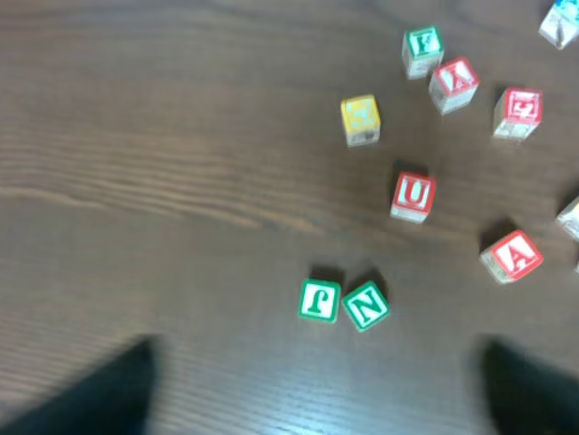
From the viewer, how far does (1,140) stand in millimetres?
443

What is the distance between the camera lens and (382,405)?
0.31m

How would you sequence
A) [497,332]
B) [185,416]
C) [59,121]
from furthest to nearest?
[59,121]
[185,416]
[497,332]

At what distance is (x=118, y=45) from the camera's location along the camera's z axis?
447mm

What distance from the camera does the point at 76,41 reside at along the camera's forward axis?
459mm

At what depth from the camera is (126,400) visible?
8.7 centimetres

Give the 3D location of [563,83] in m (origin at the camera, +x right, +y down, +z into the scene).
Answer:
(0.256, -0.124, 0.346)

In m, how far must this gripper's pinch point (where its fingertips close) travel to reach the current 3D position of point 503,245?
0.26

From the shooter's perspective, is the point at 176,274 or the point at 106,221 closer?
the point at 176,274

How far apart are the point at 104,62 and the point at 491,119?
0.41 metres

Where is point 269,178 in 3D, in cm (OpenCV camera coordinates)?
(-1.8, -3.7, 37.6)

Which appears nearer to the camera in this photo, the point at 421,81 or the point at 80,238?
the point at 421,81

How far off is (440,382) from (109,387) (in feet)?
0.96

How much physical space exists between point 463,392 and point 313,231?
18.1 centimetres

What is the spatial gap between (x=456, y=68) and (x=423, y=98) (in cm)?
4.1

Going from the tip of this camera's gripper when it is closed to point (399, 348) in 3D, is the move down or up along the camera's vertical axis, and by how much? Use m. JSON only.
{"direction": "down", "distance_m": 0.075}

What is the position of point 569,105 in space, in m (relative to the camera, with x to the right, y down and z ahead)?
(0.257, -0.103, 0.340)

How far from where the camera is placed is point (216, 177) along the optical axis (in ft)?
1.27

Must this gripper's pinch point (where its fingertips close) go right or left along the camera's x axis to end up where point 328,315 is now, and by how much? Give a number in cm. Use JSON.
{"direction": "right", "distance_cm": 2.6}

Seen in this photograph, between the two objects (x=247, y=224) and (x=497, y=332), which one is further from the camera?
(x=247, y=224)

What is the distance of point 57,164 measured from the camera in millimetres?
423

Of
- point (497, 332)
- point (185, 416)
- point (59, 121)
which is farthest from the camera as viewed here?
point (59, 121)

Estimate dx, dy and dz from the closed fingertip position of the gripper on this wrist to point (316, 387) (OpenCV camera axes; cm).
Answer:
(1.8, 10.7, 22.9)

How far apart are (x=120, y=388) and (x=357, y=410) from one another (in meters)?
0.28

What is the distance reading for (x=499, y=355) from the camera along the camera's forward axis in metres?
0.08

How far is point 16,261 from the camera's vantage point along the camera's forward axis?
404mm

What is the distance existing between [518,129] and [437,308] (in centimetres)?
17.1
